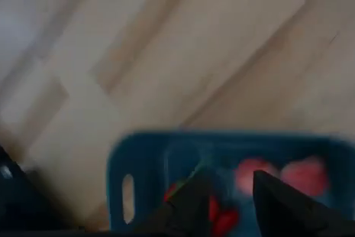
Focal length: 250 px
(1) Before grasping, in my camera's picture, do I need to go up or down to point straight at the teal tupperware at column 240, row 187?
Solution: Down
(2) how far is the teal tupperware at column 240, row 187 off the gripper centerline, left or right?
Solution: Right 1.3cm
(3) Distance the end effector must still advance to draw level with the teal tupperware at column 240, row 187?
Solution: 6.0cm
